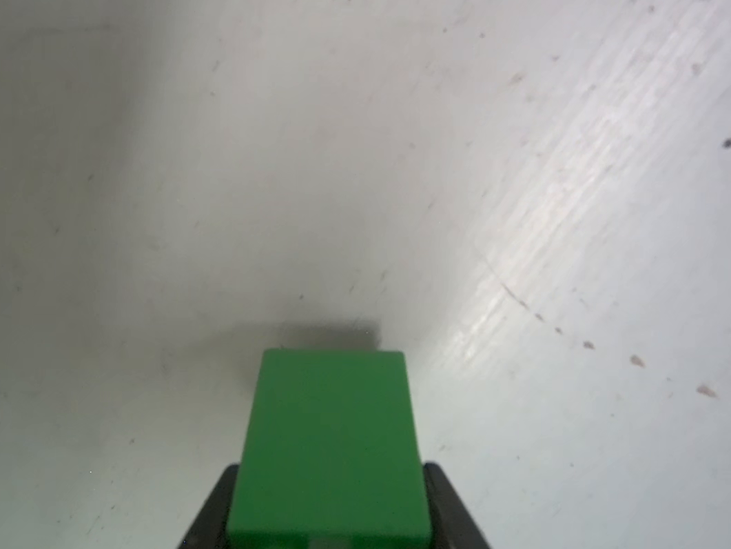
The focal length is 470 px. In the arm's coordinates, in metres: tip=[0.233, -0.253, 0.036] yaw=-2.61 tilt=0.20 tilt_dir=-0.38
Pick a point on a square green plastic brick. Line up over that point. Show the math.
Square green plastic brick: at (331, 511)
Spot straight below the gripper: (336, 487)
Offset right in the picture ≈ 0.001 m
Offset up in the picture ≈ 0.013 m (measured parallel to the ground, though from here the point appears below the landing spot)
Picture right, in the arm's axes = (cos(yaw), sin(yaw)) = (cos(-2.61), sin(-2.61)) = (-0.862, -0.507)
Picture up, in the arm's axes = (-sin(yaw), cos(yaw)) = (0.507, -0.862)
Move = offset right × picture right + offset up × picture up = 0.001 × (-0.862, -0.507) + 0.013 × (0.507, -0.862) = (0.006, -0.012) m
Goal = tip + move = (0.233, -0.253) + (0.006, -0.012) = (0.239, -0.265) m
Length of the move = √(0.006² + (-0.012)²) = 0.013 m
Lined up already (within 0.02 m)? 0.013 < 0.02, so yes
